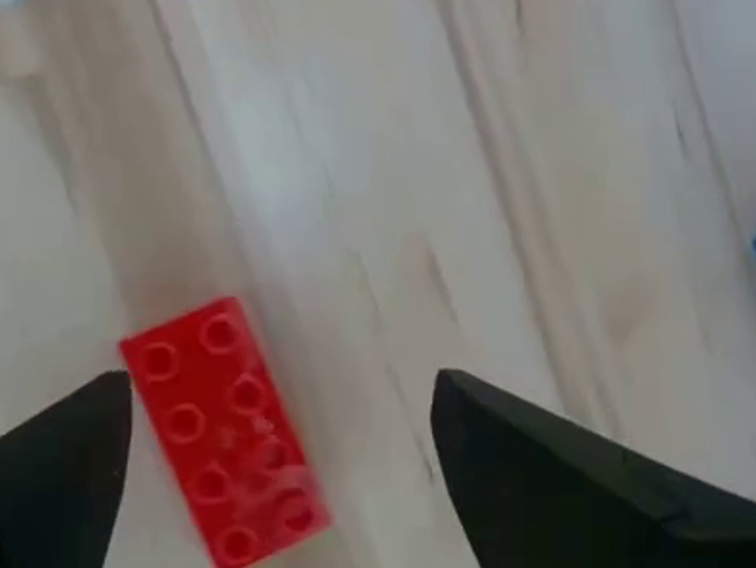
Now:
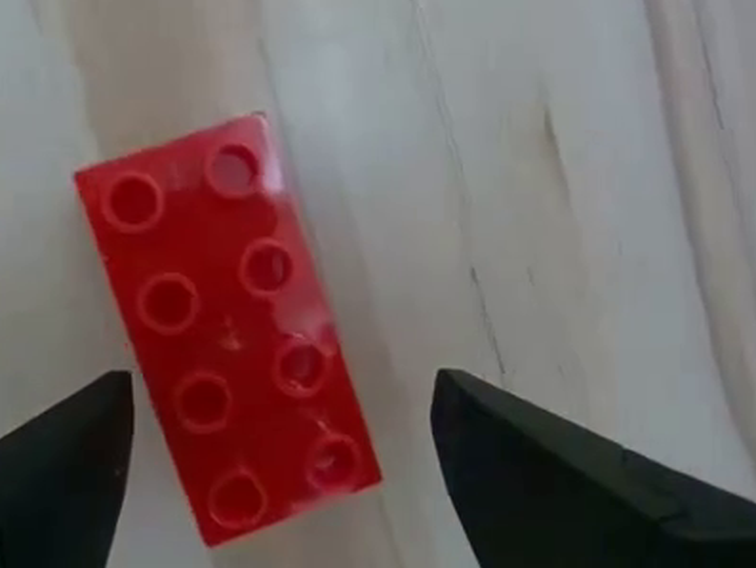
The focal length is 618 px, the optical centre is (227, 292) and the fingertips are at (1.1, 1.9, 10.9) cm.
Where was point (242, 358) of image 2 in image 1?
[232, 453]
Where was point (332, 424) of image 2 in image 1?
[294, 490]
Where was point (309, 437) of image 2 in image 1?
[280, 500]
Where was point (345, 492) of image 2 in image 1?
[309, 533]
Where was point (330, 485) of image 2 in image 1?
[297, 529]
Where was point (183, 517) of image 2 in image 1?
[201, 558]
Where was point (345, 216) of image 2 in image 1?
[299, 340]
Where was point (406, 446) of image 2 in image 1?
[348, 498]
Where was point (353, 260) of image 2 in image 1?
[306, 369]
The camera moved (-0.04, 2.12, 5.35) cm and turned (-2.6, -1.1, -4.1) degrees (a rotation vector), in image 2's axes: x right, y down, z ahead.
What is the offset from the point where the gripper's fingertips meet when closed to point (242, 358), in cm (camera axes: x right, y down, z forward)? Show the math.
In image 1: (232, 453)
Lens distortion: small
Corrected for the turn = (232, 453) rotated by (2.6, 1.1, 4.1) degrees = (233, 424)
Parallax in y = 424 − 358 = 66 px
Pixels from centre = 424 − 292 = 132 px
Depth = (focal length × move down − pixels from centre × move ahead) / parallax = (618 × 2.12 − 132 × 5.35) / 66 = (1310.16 − 706.2) / 66 = 603.96 / 66 = 9.2 cm
Right of the camera = (x − centre x) × depth / focal length = (242 − 227) × 9.2 / 618 = 0.2 cm
Down from the camera = (y − centre y) × depth / focal length = (358 − 292) × 9.2 / 618 = 1.0 cm
Offset = (right, down, depth) − fingertips = (0.2, 1.0, 9.2) − (1.1, 1.9, 10.9) = (-0.9, -0.9, -1.7) cm
Between the fingers? maybe
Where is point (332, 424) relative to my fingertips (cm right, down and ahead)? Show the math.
In image 1: (294, 490)
Lens distortion: small
Corrected for the turn = (294, 490) rotated by (2.6, 1.1, 4.1) degrees = (292, 465)
Parallax in y = 465 − 424 = 41 px
Pixels from centre = 465 − 292 = 173 px
Depth = (focal length × move down − pixels from centre × move ahead) / parallax = (618 × 2.12 − 173 × 5.35) / 41 = (1310.16 − 925.55) / 41 = 384.61 / 41 = 9.4 cm
Right of the camera = (x − centre x) × depth / focal length = (332 − 227) × 9.4 / 618 = 1.6 cm
Down from the camera = (y − centre y) × depth / focal length = (424 − 292) × 9.4 / 618 = 2.0 cm
Offset = (right, down, depth) − fingertips = (1.6, 2.0, 9.4) − (1.1, 1.9, 10.9) = (0.5, 0.1, -1.5) cm
Between the fingers? yes
